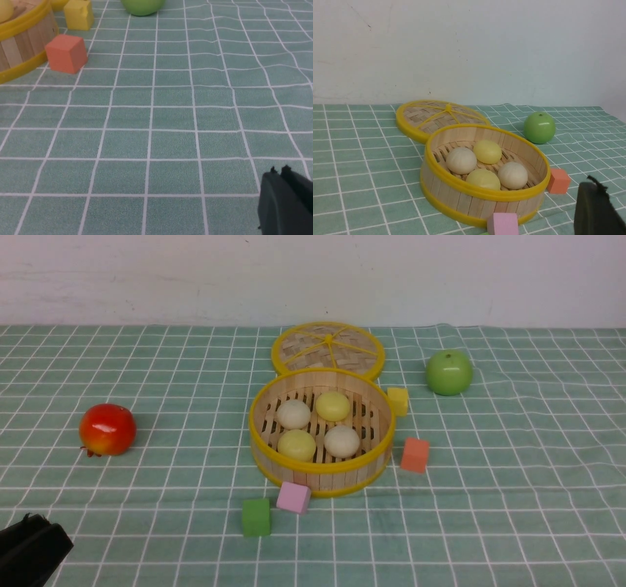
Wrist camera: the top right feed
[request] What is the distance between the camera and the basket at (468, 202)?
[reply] 45.0 cm
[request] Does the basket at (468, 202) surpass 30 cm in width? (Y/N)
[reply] N
